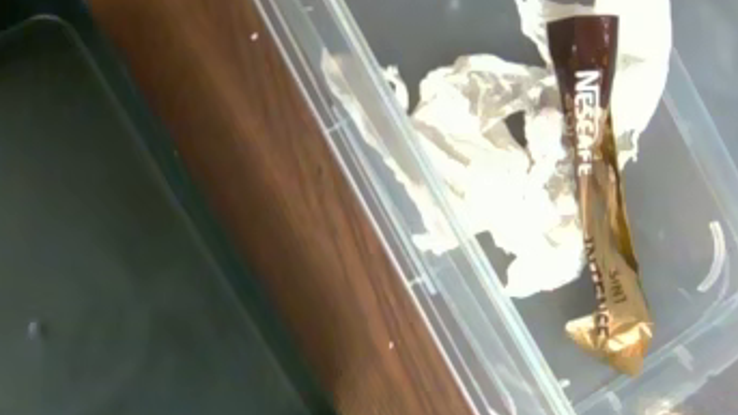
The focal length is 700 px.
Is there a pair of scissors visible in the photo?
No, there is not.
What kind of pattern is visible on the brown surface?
A dark wood grain
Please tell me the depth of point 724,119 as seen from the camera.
approximately 377 mm
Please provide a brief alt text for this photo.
Coffee wrapper and crumpled tissue in a clear container
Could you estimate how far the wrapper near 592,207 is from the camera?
approximately 337 mm
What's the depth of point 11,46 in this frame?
approximately 314 mm
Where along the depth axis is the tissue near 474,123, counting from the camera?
approximately 342 mm
